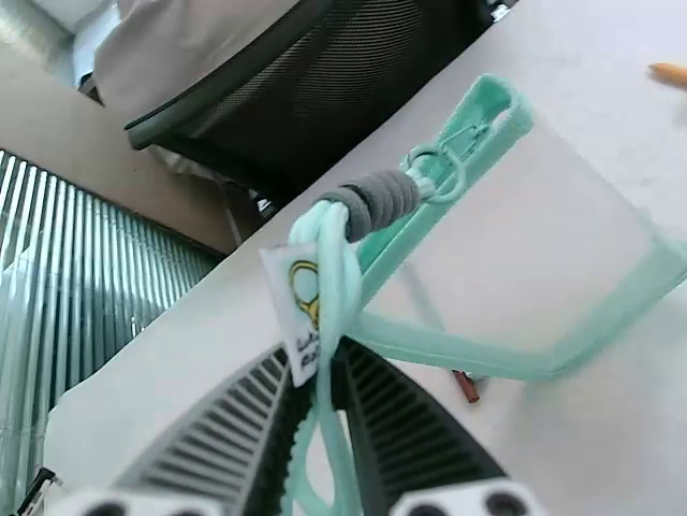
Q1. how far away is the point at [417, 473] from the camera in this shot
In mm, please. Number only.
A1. 86

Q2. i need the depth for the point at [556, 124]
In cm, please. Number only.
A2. 43.2

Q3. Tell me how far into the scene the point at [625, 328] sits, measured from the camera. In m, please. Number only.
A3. 0.333

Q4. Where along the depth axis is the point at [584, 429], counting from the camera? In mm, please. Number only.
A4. 321

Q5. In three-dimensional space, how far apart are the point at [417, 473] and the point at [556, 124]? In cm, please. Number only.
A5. 41.9

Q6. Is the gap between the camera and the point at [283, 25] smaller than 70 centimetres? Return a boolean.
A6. True

